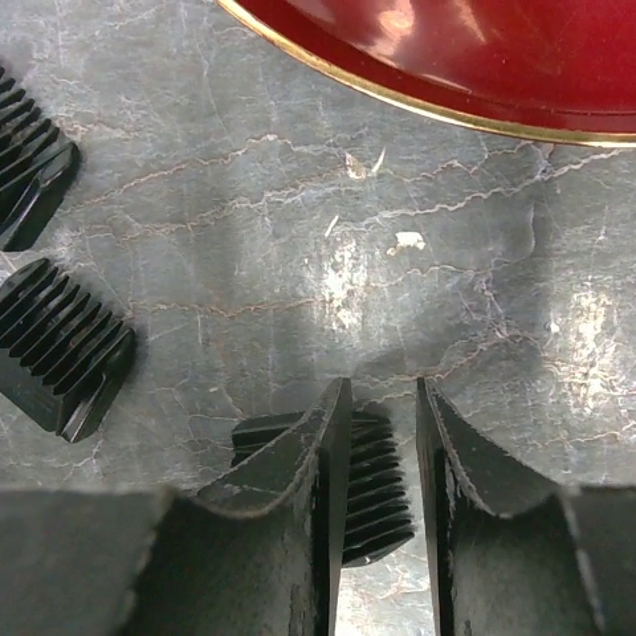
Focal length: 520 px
If the black comb guard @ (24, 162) is nudged a bit to the left in the camera view, does the horizontal gap between it and the thin black comb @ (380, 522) shrink?

No.

Switching this landscape shot to portrait by rotating it 90 degrees to the right, is the thin black comb below or above the black comb guard?

Below.

Sorting by position in the frame with the lowest in the image listed first, which of the thin black comb or the black comb guard comes first?

The thin black comb.

